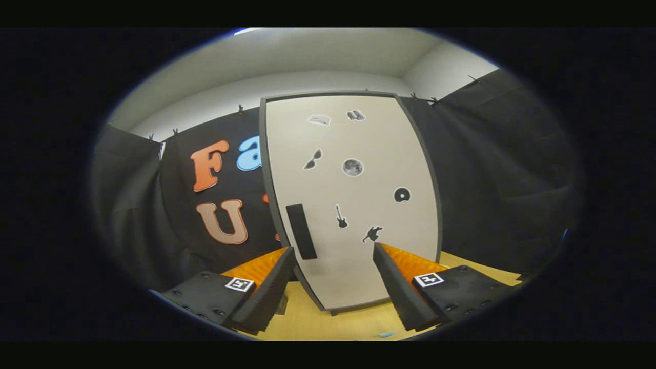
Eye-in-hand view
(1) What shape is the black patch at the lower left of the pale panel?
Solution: A tall, narrow rectangle
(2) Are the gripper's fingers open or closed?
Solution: Open
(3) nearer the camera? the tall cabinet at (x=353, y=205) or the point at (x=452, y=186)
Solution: tall cabinet at (x=353, y=205)
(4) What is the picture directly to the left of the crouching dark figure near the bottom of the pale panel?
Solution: It is a sticker of a guitar.
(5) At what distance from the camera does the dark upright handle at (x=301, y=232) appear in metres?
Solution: 0.305
